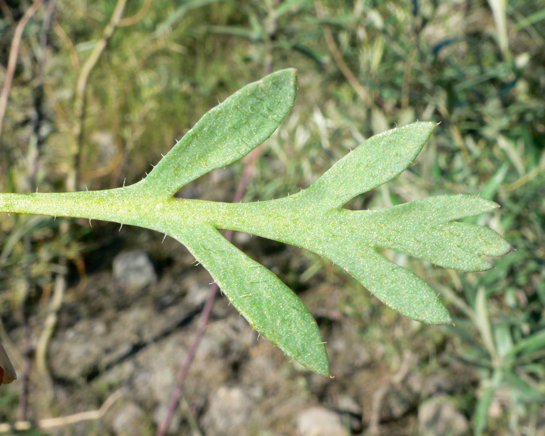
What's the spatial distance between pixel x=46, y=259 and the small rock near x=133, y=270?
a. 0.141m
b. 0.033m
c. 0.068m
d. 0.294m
c
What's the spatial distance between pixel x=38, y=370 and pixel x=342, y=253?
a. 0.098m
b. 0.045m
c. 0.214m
c
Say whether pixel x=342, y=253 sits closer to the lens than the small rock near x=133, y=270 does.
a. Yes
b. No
a
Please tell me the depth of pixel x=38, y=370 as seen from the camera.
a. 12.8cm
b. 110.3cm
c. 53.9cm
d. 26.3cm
d
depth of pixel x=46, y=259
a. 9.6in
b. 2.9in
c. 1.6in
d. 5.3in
a
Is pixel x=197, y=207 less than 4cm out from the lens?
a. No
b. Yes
a
